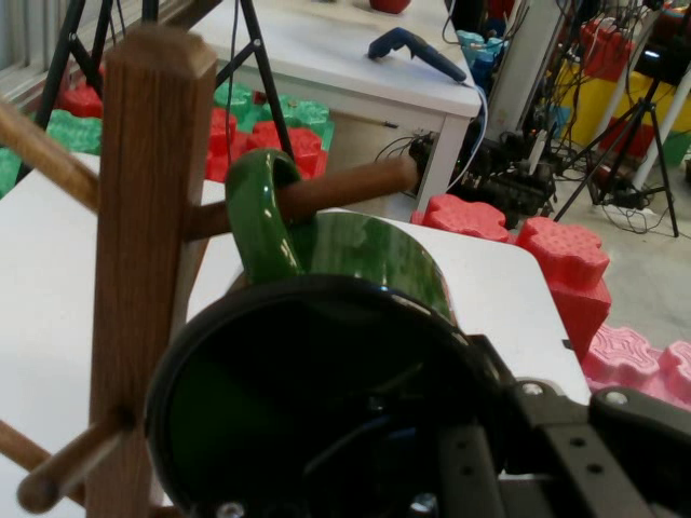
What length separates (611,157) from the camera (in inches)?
106.61

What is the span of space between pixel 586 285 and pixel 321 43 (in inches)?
32.71

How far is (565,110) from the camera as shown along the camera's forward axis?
2.88 m

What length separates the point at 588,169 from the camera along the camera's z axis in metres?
2.52

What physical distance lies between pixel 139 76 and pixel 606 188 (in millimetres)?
2460

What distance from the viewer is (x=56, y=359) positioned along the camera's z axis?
0.50 meters

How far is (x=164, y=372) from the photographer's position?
0.490 ft

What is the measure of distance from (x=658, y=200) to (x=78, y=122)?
2.47 m

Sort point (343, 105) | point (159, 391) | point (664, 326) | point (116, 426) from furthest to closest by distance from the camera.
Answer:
1. point (664, 326)
2. point (343, 105)
3. point (116, 426)
4. point (159, 391)

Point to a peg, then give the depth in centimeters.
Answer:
[323,194], 16.6 centimeters

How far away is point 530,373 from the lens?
60.4cm

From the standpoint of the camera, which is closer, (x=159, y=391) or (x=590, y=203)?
(x=159, y=391)

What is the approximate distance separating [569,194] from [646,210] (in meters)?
0.29

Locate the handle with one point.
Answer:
[263, 213]

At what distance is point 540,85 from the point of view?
218.5cm

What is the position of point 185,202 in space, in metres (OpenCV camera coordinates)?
(-0.042, -0.015, 0.170)

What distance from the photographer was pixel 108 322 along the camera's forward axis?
186 mm

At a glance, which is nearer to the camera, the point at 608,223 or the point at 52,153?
the point at 52,153

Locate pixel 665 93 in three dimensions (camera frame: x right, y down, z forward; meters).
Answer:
(1.388, -0.719, 2.865)
